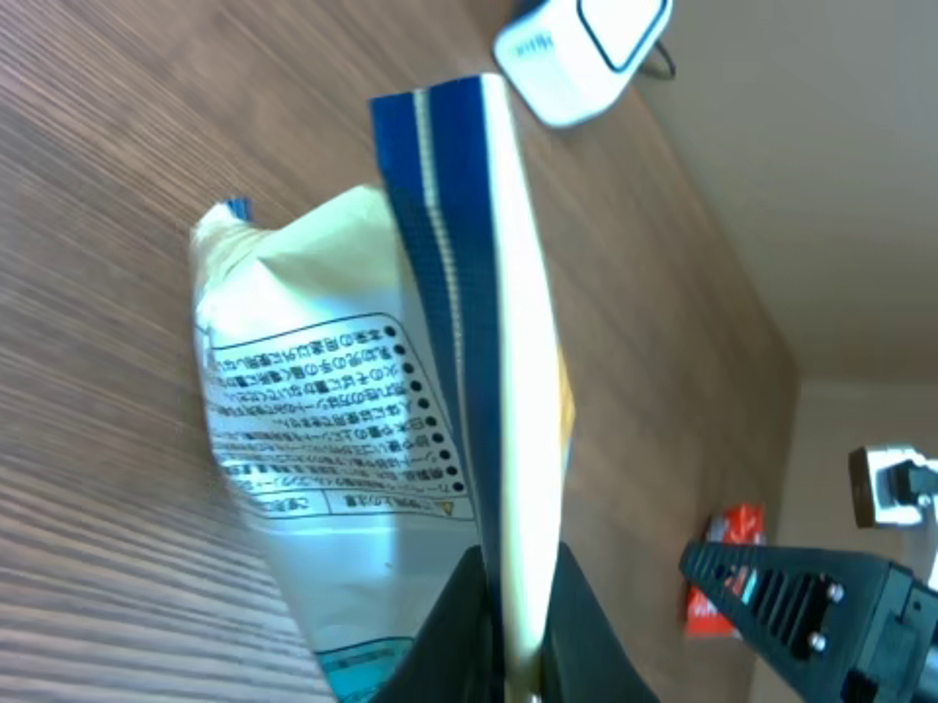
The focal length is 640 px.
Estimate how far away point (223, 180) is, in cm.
30.6
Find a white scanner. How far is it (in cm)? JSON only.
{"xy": [583, 49], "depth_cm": 44.0}
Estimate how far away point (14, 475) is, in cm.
24.3
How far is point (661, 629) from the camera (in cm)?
66.4
